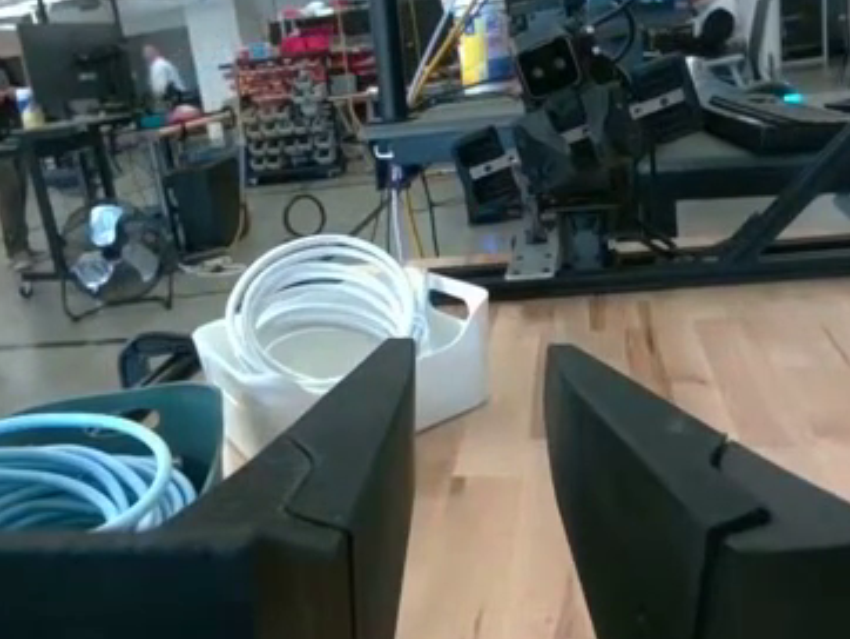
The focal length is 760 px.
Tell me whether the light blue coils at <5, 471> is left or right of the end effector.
left
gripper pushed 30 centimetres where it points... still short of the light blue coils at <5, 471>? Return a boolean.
false
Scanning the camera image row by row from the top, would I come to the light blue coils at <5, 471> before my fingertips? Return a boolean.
false
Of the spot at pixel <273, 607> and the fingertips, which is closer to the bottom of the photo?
the spot at pixel <273, 607>
